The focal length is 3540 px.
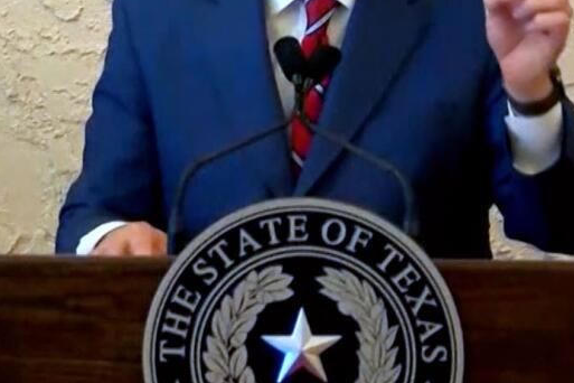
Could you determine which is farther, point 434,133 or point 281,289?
point 434,133

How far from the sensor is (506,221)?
373 cm

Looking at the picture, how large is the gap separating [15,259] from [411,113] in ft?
2.47

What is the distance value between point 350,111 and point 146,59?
0.41 metres

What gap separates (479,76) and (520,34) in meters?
0.51

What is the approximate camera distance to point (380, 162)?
10.6 feet

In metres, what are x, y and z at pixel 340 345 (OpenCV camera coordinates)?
(0.05, 0.13, 2.98)

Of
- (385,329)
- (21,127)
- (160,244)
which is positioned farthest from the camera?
(21,127)

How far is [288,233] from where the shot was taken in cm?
299

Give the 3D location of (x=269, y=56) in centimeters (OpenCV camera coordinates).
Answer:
(-2, -14, 376)

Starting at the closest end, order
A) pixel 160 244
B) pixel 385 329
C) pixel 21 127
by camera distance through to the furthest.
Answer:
pixel 385 329 → pixel 160 244 → pixel 21 127

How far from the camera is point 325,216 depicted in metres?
2.98

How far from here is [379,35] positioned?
3.72 m

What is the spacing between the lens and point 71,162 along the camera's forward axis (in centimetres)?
525

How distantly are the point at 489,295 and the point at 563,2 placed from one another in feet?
1.08

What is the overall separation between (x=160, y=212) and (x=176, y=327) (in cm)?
94

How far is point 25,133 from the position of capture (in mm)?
5221

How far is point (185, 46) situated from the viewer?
12.8 ft

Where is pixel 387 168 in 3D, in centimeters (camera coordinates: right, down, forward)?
(9, -2, 330)

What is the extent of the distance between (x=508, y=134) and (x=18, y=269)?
70 centimetres

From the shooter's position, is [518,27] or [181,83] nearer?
[518,27]

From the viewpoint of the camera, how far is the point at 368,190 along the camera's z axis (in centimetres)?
358
